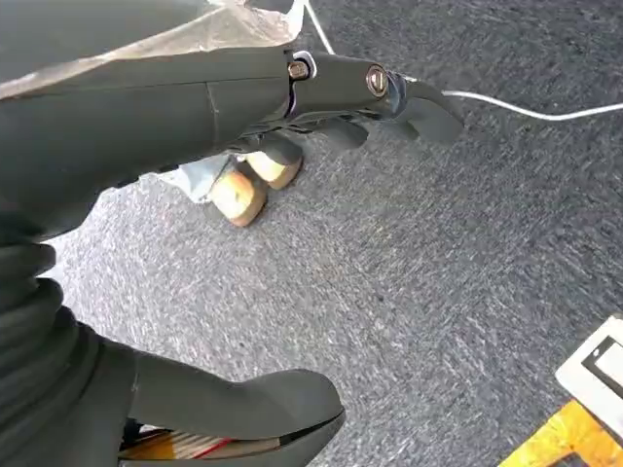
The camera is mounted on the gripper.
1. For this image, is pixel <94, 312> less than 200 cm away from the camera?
yes
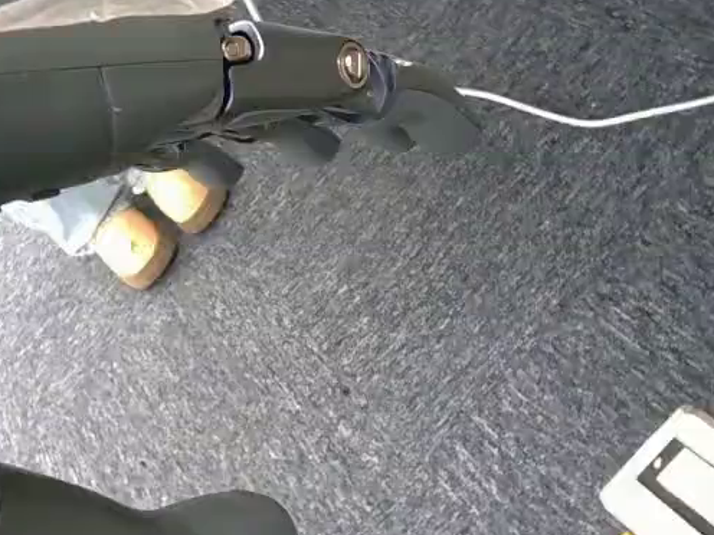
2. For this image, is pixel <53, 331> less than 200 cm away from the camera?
yes
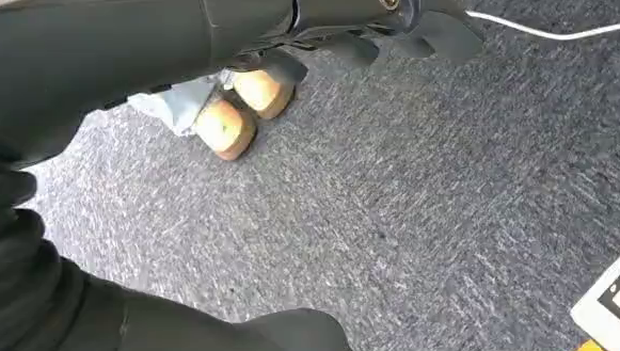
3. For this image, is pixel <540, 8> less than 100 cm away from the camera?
yes
